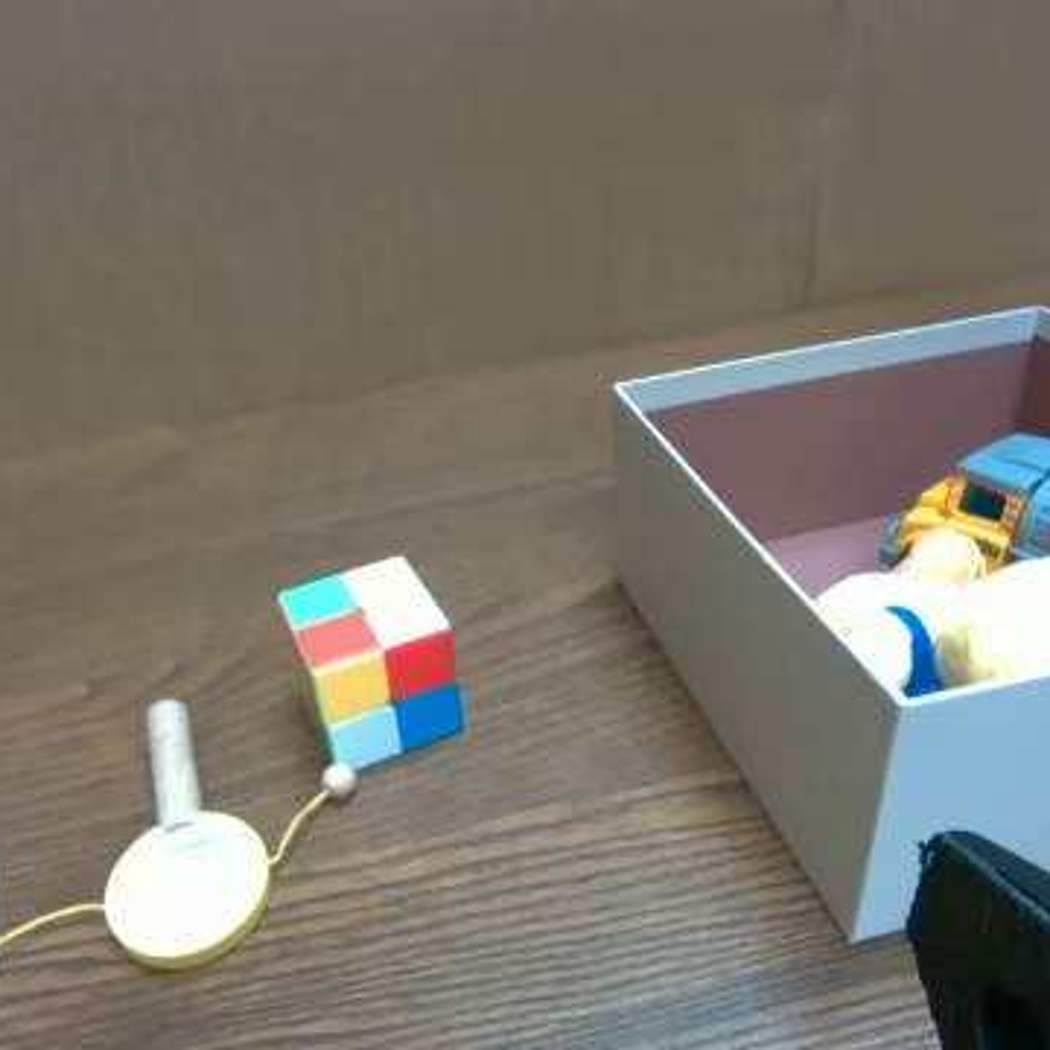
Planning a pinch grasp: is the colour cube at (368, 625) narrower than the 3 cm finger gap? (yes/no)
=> no
